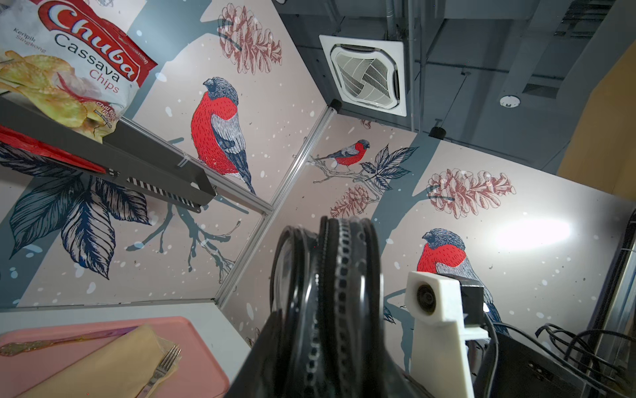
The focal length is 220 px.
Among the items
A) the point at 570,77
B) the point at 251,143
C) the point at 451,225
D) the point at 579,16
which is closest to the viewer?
the point at 451,225

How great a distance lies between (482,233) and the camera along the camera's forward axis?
677 millimetres

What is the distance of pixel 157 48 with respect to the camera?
0.518 metres

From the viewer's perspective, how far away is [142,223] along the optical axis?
62.9cm

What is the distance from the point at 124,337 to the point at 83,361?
8.5 centimetres

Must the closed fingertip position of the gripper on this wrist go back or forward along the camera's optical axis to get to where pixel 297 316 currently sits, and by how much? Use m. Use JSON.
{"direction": "back", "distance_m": 0.025}

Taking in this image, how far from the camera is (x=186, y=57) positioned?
572 mm

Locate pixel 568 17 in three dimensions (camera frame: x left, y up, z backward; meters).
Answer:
(-1.576, 1.034, -1.394)

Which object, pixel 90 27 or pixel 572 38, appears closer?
pixel 90 27

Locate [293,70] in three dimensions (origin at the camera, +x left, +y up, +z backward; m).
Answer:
(0.088, 0.443, -0.857)

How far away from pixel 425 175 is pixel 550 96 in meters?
1.937

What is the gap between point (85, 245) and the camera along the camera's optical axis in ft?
1.788

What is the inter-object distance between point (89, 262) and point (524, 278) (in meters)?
1.145

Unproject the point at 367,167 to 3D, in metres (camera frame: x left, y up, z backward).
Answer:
(-0.202, 0.102, -0.894)

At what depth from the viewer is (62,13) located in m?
0.347

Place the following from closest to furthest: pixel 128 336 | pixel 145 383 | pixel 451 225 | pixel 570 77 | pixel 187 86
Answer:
pixel 145 383 < pixel 128 336 < pixel 187 86 < pixel 451 225 < pixel 570 77

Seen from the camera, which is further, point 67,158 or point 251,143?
point 251,143

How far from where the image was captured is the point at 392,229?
78.1 centimetres

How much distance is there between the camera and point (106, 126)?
392mm

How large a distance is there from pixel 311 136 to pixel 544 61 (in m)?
2.033

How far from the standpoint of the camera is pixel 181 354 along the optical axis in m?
0.578

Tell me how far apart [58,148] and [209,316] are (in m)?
0.653

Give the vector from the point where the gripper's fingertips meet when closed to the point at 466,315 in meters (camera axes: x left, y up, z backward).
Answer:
(-0.106, -0.029, -0.062)

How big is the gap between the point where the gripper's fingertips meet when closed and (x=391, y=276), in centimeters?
71.7

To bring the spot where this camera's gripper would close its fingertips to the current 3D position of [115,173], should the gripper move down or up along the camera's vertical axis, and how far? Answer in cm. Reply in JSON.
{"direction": "up", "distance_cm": 8.6}

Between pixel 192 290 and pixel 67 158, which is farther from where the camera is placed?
pixel 192 290

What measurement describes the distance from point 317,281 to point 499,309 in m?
0.784
